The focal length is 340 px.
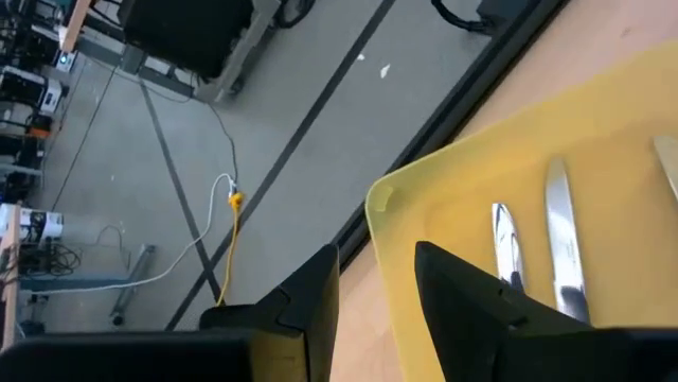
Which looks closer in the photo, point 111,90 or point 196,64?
point 196,64

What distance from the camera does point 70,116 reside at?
502.2 cm

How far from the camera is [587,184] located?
214 millimetres

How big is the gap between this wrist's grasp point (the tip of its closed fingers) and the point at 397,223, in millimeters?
158

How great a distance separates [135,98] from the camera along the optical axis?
347.2 centimetres

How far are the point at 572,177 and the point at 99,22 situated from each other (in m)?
2.649

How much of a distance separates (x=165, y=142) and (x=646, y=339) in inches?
124.01

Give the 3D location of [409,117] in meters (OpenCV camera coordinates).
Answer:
(0.261, -0.299, 1.330)

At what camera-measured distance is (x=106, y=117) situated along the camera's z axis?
12.990 ft

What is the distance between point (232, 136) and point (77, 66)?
476.2 centimetres

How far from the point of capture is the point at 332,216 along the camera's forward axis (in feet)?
4.854

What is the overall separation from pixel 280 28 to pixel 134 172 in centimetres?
202.7

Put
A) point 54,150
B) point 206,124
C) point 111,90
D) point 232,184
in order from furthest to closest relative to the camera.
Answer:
point 54,150 > point 111,90 > point 206,124 > point 232,184

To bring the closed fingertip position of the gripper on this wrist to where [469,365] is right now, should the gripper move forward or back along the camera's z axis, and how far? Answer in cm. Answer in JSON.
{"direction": "back", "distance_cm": 3.8}

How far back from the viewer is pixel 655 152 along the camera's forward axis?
0.643 feet

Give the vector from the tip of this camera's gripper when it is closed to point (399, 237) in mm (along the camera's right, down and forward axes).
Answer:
(34, 13, 150)

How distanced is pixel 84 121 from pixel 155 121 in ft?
7.446

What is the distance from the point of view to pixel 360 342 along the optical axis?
0.969ft

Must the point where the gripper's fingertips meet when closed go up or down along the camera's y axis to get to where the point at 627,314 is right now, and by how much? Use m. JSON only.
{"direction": "down", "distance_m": 0.048}

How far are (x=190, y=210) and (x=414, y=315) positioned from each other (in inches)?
92.12

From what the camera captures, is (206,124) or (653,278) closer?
(653,278)

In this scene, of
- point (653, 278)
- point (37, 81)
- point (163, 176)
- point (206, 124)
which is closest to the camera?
point (653, 278)

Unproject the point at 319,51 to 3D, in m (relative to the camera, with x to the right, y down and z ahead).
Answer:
(-0.116, -0.736, 1.764)

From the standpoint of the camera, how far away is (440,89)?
1.267 metres

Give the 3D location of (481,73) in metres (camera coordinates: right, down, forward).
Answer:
(0.104, -0.090, 0.254)

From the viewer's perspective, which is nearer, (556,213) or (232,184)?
(556,213)

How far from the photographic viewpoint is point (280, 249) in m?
1.660
